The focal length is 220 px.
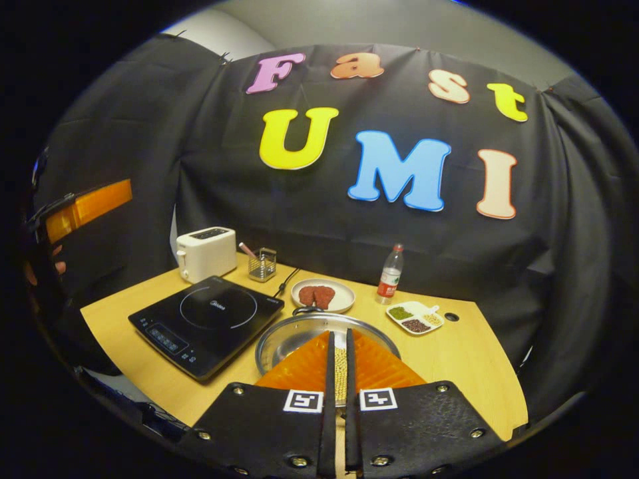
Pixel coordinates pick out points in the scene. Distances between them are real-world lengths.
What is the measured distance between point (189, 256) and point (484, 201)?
1.031 meters

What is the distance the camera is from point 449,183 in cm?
63.8

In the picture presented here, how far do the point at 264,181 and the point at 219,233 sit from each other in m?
0.317

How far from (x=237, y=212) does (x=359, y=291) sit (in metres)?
0.643

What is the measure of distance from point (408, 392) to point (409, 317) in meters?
0.590

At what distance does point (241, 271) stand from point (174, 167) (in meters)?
0.707

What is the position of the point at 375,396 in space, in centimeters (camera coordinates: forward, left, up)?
(6.1, -2.1, -7.1)

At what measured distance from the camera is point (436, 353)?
40.3 centimetres

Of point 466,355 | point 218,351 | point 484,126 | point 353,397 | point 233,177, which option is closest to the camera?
point 353,397

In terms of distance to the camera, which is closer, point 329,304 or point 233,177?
point 329,304

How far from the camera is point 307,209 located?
32.69 inches

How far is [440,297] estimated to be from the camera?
709mm

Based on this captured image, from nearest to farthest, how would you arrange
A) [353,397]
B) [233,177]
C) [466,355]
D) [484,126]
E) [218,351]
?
1. [353,397]
2. [218,351]
3. [466,355]
4. [484,126]
5. [233,177]

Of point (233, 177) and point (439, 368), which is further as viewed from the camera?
point (233, 177)

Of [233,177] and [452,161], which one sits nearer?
[452,161]

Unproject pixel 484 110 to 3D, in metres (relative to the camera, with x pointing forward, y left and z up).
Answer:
(0.507, -0.657, 0.619)

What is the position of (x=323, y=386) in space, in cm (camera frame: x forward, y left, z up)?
(7.7, 0.0, -7.7)

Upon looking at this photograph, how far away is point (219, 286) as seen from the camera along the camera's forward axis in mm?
562

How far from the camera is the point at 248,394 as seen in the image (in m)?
0.061

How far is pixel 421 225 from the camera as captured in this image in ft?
2.308

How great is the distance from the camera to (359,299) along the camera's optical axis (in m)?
0.699

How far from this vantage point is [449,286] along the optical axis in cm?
69.1

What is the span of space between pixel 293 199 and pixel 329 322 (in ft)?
1.847
